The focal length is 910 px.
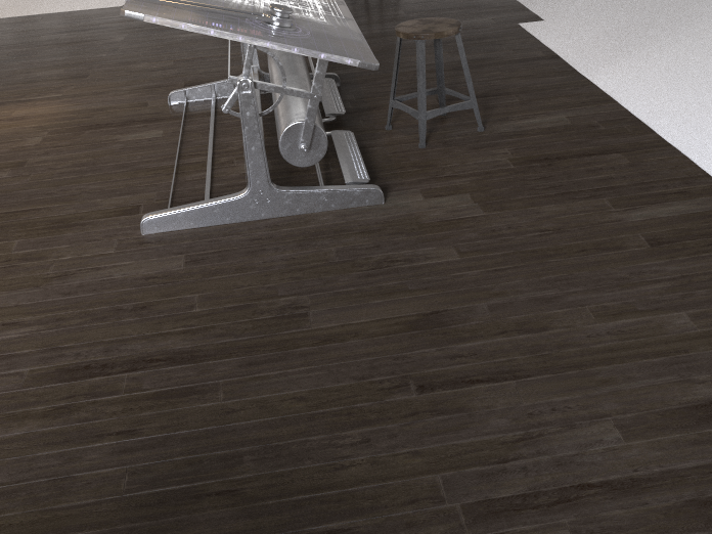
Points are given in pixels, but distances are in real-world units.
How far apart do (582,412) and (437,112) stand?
2151 mm

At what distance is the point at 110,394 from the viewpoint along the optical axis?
2684mm

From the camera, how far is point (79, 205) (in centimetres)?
398

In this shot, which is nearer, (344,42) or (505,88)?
(344,42)

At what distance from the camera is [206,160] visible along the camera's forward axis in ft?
14.2

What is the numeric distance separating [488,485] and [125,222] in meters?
2.14

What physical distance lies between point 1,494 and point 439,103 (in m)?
2.96

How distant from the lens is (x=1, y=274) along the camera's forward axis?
11.3 ft

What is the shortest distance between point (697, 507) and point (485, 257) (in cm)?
134

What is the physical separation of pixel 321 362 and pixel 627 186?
1.64 metres

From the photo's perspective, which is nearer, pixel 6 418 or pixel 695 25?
pixel 6 418

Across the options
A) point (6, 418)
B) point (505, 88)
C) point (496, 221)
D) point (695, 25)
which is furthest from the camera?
point (695, 25)

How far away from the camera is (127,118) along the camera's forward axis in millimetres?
5012

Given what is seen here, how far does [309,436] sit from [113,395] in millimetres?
638

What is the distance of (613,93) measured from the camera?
470 centimetres

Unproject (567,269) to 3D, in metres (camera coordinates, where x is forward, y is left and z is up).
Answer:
(3.09, -0.73, -0.01)

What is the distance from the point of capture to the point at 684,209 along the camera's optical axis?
342 cm

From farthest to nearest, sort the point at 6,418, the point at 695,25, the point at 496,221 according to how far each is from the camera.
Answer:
the point at 695,25, the point at 496,221, the point at 6,418

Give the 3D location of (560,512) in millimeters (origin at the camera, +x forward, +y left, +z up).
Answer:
(2091, -472, -566)

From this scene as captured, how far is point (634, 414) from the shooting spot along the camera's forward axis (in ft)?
7.78

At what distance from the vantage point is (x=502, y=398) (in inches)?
97.9

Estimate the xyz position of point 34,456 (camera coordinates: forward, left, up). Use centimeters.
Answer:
(246, 85, -50)
